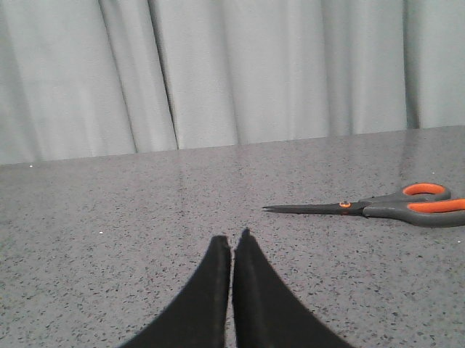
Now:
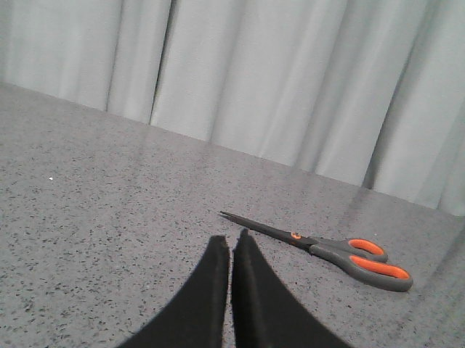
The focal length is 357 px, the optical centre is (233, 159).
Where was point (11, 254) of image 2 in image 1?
[81, 312]
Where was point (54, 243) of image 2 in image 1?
[116, 290]
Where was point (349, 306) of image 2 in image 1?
[420, 256]
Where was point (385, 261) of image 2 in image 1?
[449, 197]
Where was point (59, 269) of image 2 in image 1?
[125, 312]
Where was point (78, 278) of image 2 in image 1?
[144, 315]
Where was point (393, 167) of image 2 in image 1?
[432, 97]
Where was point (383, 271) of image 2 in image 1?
[449, 208]
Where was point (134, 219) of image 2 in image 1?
[183, 243]
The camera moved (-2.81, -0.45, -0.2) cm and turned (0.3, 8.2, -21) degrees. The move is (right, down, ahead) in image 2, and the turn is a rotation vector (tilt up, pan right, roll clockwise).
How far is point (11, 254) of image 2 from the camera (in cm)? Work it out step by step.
Same point in image 1: (81, 312)
Lens distortion: small
With the camera's turn undone = (81, 312) rotated by (-0.3, -8.2, 21) degrees = (-34, 247)
Parallax in x = -34 - 11 = -45 px
Pixels from centre = -34 - 233 = -267 px
Depth = (focal length · move right - pixels from centre · move ahead) / parallax = (357 · (-2.81) - (-267) · (-0.2)) / (-45) = (-1003.17 - 53.4) / (-45) = -1056.57 / (-45) = 23.5 cm
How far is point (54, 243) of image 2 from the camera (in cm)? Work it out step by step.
Same point in image 1: (116, 290)
Lens distortion: small
With the camera's turn undone = (116, 290) rotated by (-0.3, -8.2, 21) degrees = (13, 237)
Parallax in x = 13 - 54 = -41 px
Pixels from centre = 13 - 233 = -220 px
Depth = (focal length · move right - pixels from centre · move ahead) / parallax = (357 · (-2.81) - (-220) · (-0.2)) / (-41) = (-1003.17 - 44) / (-41) = -1047.17 / (-41) = 25.5 cm
